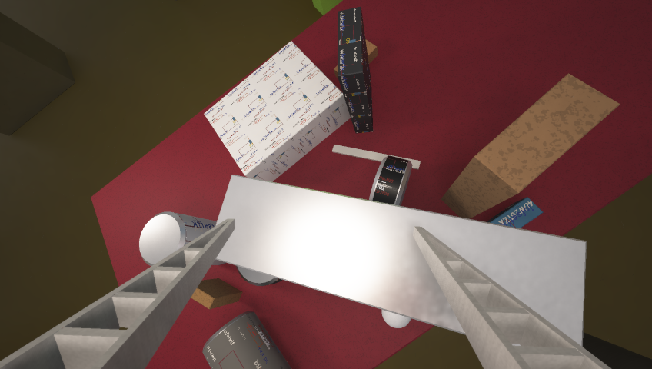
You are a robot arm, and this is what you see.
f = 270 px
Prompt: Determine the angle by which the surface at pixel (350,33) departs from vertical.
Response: 90°

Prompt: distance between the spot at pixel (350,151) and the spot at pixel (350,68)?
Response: 0.147 metres

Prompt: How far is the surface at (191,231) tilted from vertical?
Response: 0°

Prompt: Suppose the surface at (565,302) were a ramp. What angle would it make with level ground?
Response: 0°

